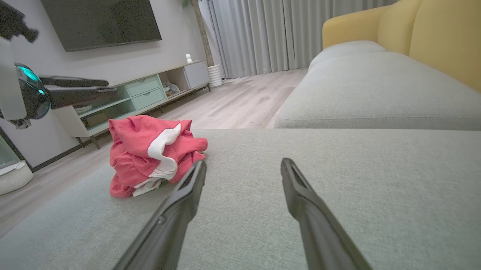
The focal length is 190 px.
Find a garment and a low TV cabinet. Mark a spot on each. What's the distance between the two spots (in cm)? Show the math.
Garment: pixel (150, 154), depth: about 25.3 cm
Low TV cabinet: pixel (142, 93), depth: about 208.7 cm
Offset across the image: about 118.2 cm
Depth offset = 208.7 - 25.3 = 183.4 cm
Distance = sqrt(offset across the image^2 + depth offset^2) = sqrt(118.2^2 + 183.4^2) = 218.2 cm
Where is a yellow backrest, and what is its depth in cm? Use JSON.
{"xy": [431, 38], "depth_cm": 81.4}
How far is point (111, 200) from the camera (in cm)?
30.5
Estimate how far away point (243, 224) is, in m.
0.20
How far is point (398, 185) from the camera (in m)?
0.20
